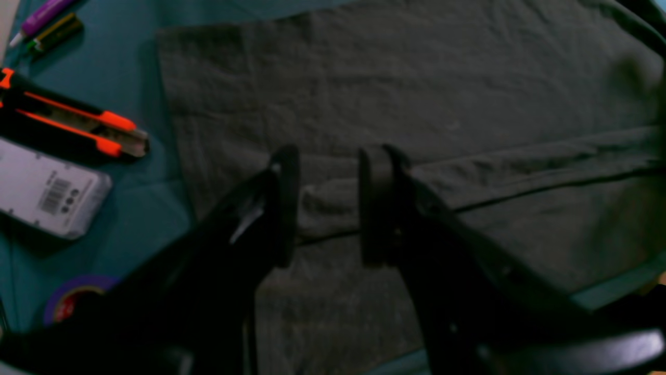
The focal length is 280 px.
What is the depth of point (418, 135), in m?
0.246
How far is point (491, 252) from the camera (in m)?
0.064
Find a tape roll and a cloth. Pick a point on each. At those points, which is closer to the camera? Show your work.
Tape roll: pixel (89, 285), depth: about 18.3 cm
Cloth: pixel (507, 87), depth: about 26.8 cm
Depths: 18.3 < 26.8
Closer to the camera: tape roll
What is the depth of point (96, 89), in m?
0.228
